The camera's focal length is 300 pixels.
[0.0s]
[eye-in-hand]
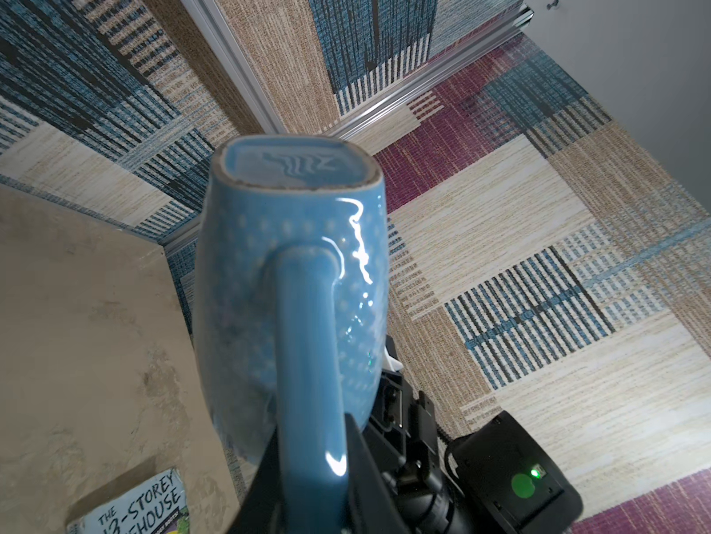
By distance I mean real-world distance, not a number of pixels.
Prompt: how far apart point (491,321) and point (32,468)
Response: 66.3 centimeters

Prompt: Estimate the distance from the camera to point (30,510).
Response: 25.9 centimeters

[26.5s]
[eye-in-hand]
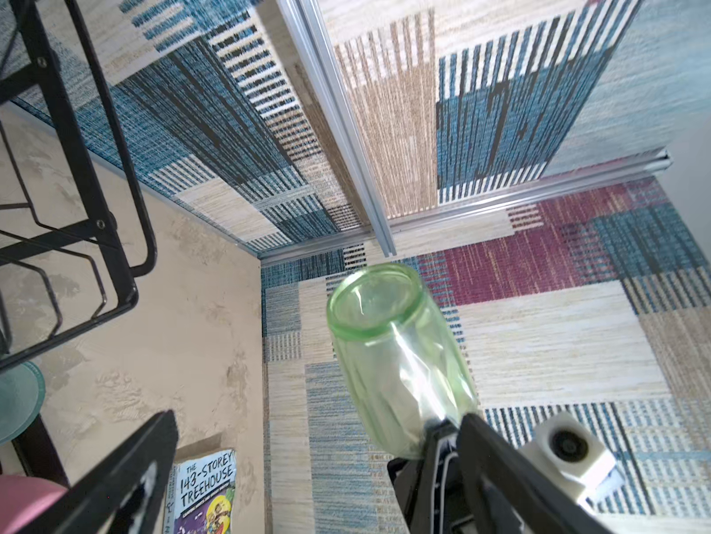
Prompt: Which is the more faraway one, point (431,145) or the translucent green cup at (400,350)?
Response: Point (431,145)

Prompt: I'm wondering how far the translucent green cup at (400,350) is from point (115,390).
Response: 42.5 centimeters

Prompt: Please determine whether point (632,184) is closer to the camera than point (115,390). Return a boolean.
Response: False

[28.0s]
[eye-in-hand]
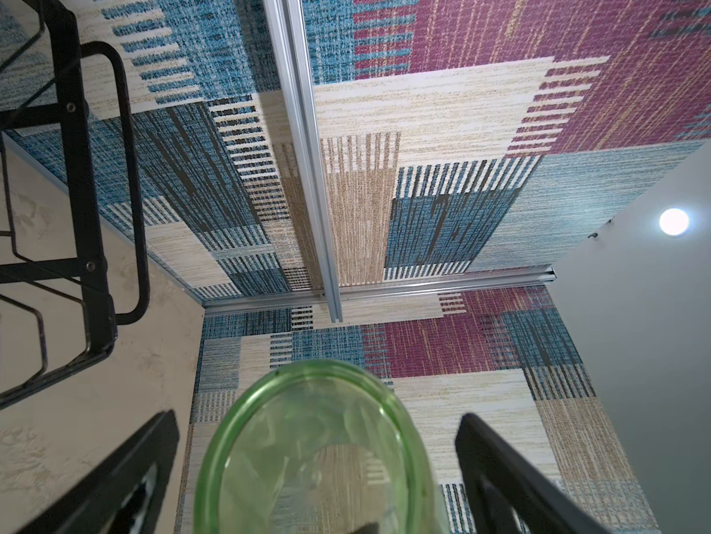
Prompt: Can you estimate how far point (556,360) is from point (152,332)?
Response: 90.2 centimeters

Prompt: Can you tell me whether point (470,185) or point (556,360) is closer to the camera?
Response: Point (470,185)

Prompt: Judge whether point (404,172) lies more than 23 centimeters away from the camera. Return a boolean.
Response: True

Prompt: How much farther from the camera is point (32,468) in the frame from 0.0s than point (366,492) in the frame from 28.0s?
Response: 19.7 centimeters

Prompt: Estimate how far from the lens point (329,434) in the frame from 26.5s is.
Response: 71.8 centimeters

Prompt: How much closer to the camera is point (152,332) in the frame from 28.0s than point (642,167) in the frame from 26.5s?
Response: 13.3 centimeters

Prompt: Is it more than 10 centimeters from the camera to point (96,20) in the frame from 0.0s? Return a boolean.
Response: True

